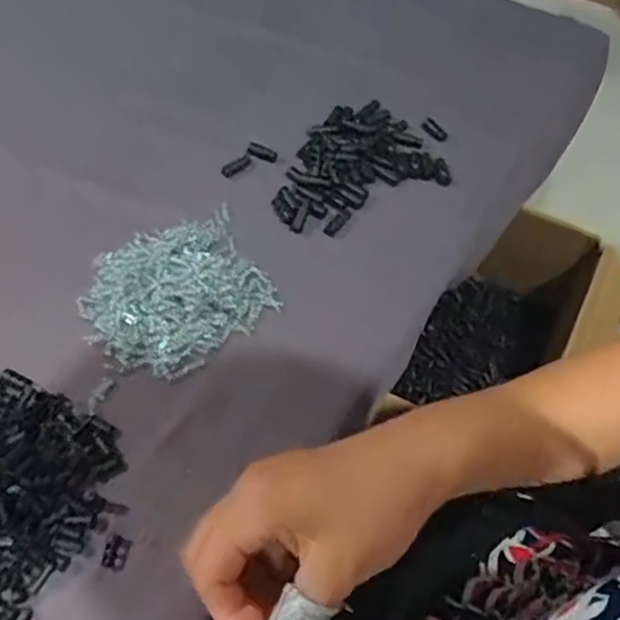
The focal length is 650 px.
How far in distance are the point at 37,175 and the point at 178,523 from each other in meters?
0.318

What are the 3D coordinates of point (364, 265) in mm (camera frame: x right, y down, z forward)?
(42, -34, 497)

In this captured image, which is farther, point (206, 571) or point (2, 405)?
point (2, 405)

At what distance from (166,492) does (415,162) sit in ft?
1.040

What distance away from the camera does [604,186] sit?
114.4 centimetres

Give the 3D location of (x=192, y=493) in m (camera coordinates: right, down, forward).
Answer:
(-0.068, 0.107, 0.379)

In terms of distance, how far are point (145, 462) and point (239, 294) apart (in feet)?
0.417

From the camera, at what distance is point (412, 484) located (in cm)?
28.5

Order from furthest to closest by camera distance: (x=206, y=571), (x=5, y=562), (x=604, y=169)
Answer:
(x=604, y=169) → (x=5, y=562) → (x=206, y=571)

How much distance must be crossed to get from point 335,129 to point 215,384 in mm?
250

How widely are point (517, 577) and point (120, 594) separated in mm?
239

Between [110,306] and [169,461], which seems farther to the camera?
[110,306]

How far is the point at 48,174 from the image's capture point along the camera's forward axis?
0.531 meters

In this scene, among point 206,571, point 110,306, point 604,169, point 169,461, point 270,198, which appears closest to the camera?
point 206,571

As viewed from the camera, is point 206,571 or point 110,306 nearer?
point 206,571

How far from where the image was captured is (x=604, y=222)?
1234mm

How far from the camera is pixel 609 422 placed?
0.325 meters

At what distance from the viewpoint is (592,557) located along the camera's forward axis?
0.415m

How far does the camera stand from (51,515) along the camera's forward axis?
356 millimetres

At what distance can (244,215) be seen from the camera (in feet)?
1.602

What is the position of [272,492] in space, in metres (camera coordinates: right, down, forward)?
(-0.016, 0.078, 0.280)

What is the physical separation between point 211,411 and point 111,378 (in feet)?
0.215

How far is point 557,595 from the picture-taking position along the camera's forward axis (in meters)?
0.379
